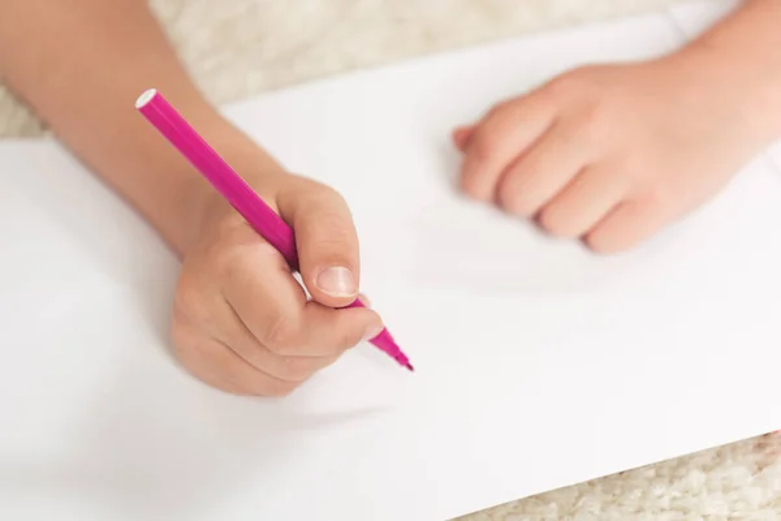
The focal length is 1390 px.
Please tell me the depth of the pink felt-tip pen as seen from the camera. Measure in cm.
45.2 centimetres
Work out how far the point at (695, 233) is from the camera's viewpoint. Measure in cm.
60.2 centimetres
Let me know the depth of the point at (411, 275). Measure in cm.
58.5 centimetres
Compute the depth of the point at (635, 41) in camera coordinates. Measure in cm.
67.7 centimetres
Depth estimate for the point at (306, 253), please. Measure in cm.
47.4 centimetres
Distance between the point at (635, 41) and the pink felt-tip pen at (237, 190) please
Measure in cm.
29.4 centimetres
how far is it the point at (306, 253) to the point at (411, 275)
Measure in cm.
11.8 centimetres
